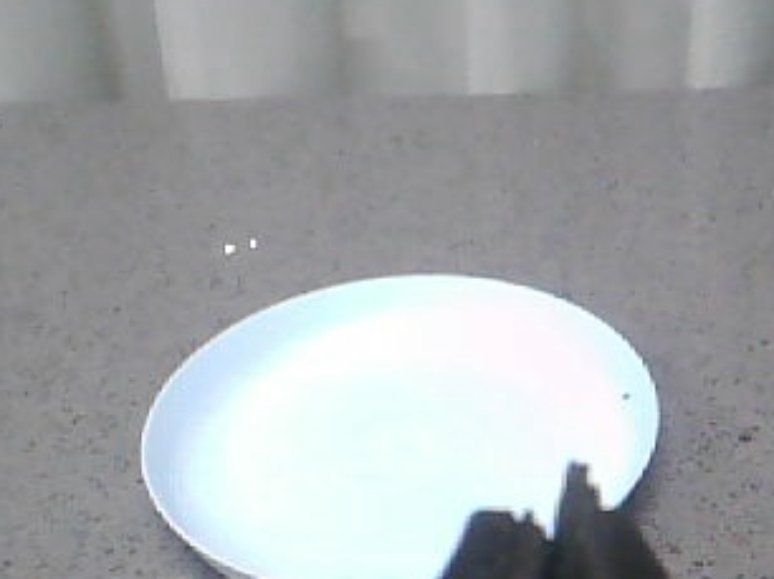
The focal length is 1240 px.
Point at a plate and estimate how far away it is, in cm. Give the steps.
Position in the image: (327, 446)
Endpoints: (185, 539), (602, 321)
Apparent size = sqrt((602 - 185)^2 + (539 - 321)^2) = 471 px
True size: about 18.3 cm
Distance = focal length * true size / apparent size = 1240 * 18.3 / 471 = 48.2 cm
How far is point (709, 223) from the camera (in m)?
0.61
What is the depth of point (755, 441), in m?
0.47
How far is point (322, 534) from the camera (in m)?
0.43
